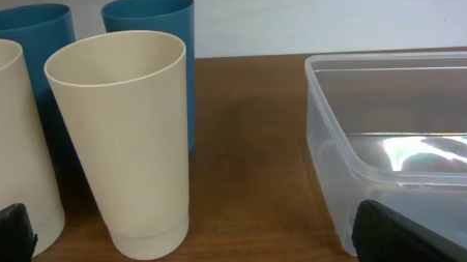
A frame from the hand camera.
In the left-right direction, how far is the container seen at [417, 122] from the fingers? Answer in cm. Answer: 25.1 centimetres to the right
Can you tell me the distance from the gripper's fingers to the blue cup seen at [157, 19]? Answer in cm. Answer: 21.8 centimetres
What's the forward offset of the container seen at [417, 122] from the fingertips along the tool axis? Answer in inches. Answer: 10.2 inches
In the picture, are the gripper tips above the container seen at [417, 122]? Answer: no
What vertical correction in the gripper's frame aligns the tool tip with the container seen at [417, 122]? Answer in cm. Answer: 11.6 centimetres down
